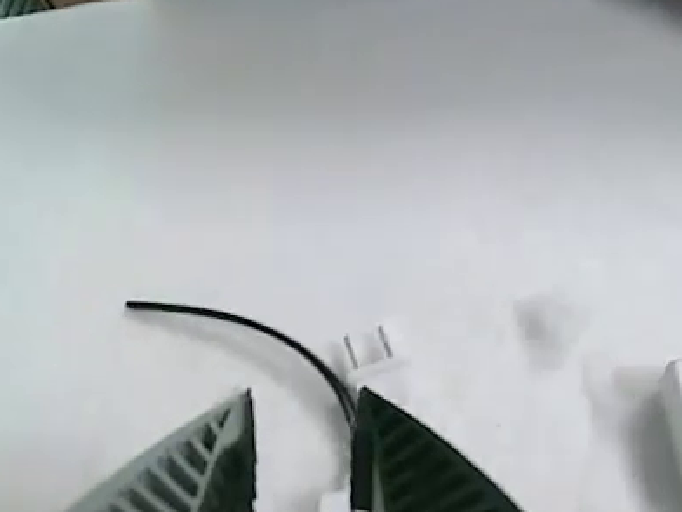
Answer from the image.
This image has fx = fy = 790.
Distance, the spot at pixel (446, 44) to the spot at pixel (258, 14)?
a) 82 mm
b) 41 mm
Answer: a
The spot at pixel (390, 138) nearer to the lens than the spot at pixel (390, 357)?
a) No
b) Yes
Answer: a
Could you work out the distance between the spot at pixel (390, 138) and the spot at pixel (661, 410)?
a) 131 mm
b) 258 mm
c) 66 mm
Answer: a
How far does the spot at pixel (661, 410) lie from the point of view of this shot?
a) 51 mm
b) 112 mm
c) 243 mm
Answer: c
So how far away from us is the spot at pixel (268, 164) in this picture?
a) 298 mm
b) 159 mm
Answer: a
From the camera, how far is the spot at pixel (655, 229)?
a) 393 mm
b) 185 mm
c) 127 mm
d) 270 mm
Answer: d
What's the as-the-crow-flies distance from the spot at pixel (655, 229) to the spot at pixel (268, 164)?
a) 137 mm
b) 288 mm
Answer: a
